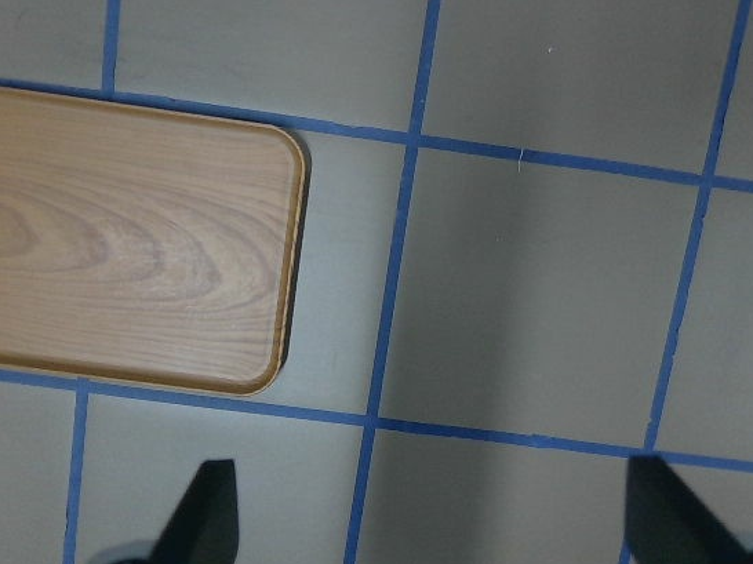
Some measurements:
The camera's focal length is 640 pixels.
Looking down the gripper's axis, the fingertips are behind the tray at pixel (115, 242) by 354 mm.
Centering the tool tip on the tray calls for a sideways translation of 222 mm to the left.
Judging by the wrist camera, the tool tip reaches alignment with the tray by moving up.
